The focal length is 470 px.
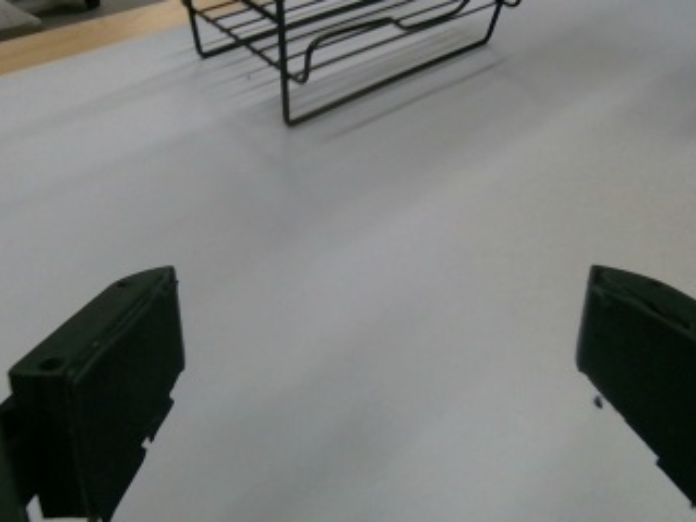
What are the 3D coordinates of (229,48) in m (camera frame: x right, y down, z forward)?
(-0.088, -0.157, 0.344)

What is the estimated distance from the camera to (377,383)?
0.184 m

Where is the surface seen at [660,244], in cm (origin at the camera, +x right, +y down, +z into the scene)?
(15.8, -0.8, 24.4)

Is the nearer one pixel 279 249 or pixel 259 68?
pixel 279 249

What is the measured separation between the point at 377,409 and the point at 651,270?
0.505 feet

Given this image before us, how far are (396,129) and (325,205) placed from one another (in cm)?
8.2

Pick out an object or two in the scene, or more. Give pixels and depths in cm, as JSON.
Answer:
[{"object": "rack", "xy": [346, 42], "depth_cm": 36.3}]

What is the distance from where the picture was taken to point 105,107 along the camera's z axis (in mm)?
290

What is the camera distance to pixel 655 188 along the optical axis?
0.893 ft

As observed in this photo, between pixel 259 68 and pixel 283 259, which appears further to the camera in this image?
pixel 259 68

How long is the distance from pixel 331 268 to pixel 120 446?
15.3 centimetres

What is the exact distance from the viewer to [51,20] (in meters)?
1.584

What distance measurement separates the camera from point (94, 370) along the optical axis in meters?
0.064

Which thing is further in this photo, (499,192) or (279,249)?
(499,192)

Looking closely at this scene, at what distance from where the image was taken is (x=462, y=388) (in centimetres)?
18.6

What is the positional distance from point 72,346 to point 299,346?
131mm

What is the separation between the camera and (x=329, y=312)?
204 mm

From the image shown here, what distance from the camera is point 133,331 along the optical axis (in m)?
0.074
